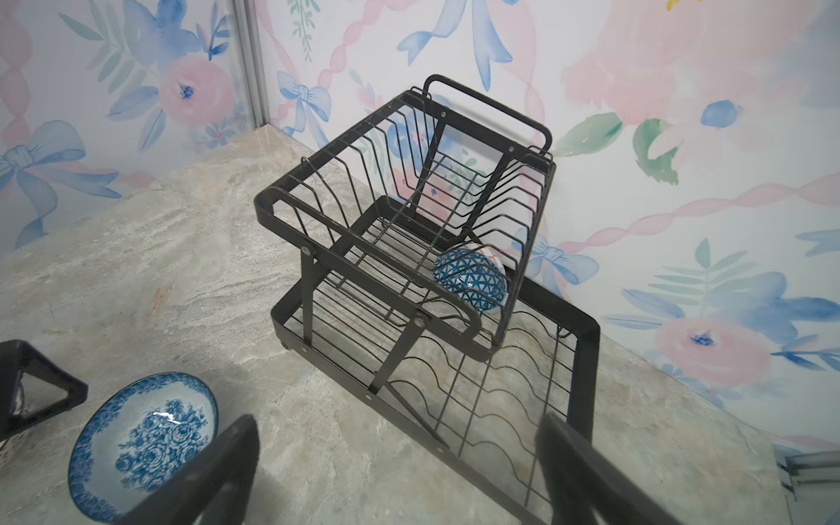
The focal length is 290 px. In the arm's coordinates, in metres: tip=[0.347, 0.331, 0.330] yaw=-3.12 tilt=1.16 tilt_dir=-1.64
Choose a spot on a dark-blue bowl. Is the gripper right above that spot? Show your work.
Dark-blue bowl: at (470, 281)
Going straight down, the gripper lands at: (337, 493)
Gap right in the picture ≈ 0.159 m
Gap up in the picture ≈ 0.230 m
Picture right, in the arm's axes = (cos(yaw), sin(yaw)) = (cos(-3.12), sin(-3.12)) = (-1.000, -0.022)
Picture up, in the arm's axes = (-sin(yaw), cos(yaw)) = (0.022, -1.000)
Move = gap right × picture right + gap up × picture up = 0.159 × (-1.000, -0.022) + 0.230 × (0.022, -1.000) = (-0.154, -0.233) m
Target = tip + move = (0.347, 0.331) + (-0.154, -0.233) = (0.193, 0.098) m
Distance to move = √((-0.154)² + (-0.233)²) = 0.279 m
Lined up (within 0.02 m)? 0.279 ≥ 0.02, so no
